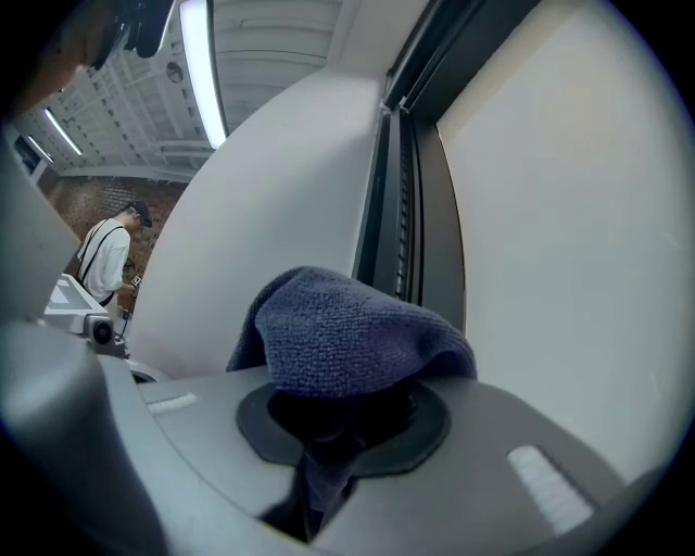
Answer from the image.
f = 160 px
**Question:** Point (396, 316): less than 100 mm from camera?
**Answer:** yes

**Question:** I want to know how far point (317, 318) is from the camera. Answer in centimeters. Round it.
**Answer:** 6 cm

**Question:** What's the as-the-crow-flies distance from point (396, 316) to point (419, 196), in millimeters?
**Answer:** 155 mm

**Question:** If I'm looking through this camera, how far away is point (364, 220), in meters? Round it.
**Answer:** 0.22 m

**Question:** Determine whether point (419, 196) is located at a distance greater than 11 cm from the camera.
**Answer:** yes

